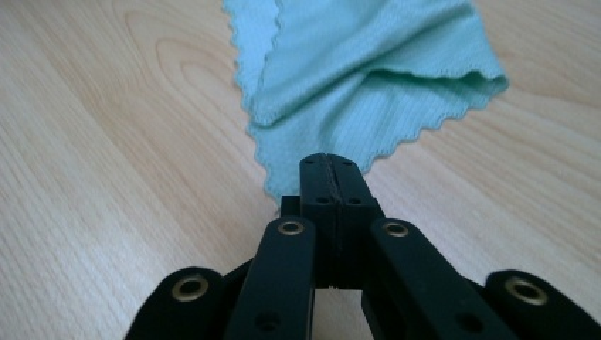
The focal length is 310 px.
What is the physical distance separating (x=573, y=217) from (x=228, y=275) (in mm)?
129

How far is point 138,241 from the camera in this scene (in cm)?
10.6

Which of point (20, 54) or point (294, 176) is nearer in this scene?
point (294, 176)

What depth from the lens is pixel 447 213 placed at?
0.376ft

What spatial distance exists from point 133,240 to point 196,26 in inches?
4.41

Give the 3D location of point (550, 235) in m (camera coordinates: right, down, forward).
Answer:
(0.092, 0.024, 0.112)

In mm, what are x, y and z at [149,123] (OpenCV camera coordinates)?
(-63, -19, 129)

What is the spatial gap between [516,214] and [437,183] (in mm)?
31

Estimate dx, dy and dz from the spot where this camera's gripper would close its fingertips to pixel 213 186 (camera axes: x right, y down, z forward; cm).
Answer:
(-4.2, 0.0, 0.4)

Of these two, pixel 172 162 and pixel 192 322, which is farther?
pixel 172 162

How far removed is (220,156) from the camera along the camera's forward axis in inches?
4.85

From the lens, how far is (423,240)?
2.63 inches

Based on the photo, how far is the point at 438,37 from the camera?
146mm

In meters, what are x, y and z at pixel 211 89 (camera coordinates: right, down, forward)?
(-0.040, -0.036, 0.139)

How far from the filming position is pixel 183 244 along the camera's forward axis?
0.11 meters

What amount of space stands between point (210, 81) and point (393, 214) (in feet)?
0.32

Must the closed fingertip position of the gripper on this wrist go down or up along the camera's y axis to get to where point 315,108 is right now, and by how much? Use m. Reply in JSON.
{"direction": "up", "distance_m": 0.033}

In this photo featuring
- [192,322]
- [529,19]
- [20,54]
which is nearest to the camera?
[192,322]

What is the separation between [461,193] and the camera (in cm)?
11.9

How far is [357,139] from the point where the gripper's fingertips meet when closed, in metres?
0.03

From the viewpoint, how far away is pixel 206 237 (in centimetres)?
10.8

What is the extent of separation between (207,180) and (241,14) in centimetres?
9.9

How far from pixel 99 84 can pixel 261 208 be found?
0.10 meters

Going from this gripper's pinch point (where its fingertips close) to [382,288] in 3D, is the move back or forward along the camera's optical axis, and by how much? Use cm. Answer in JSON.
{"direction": "back", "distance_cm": 4.4}

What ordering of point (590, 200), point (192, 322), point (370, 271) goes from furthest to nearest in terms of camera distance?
1. point (590, 200)
2. point (370, 271)
3. point (192, 322)

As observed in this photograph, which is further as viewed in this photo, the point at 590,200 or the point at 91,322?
the point at 590,200

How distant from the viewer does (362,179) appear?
89 millimetres
